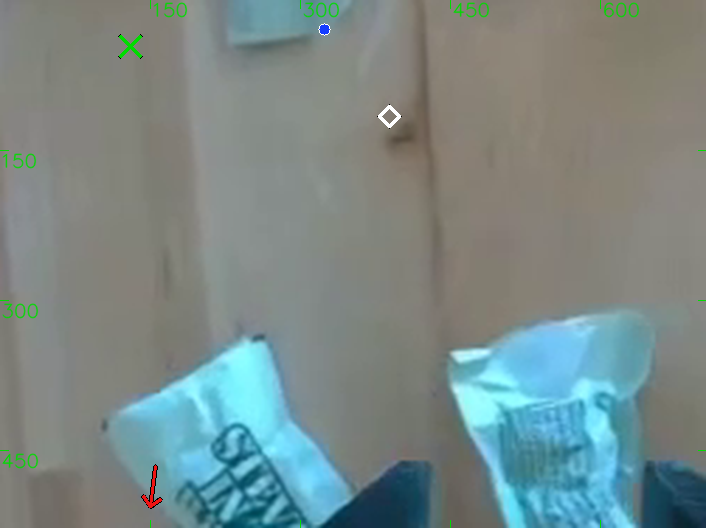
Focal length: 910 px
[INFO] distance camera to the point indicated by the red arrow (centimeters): 16.6
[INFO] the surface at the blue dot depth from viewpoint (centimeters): 15.9
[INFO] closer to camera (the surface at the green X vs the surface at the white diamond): surface at the white diamond
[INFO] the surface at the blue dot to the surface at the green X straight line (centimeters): 4.0
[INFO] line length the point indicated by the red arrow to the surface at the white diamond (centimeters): 8.1
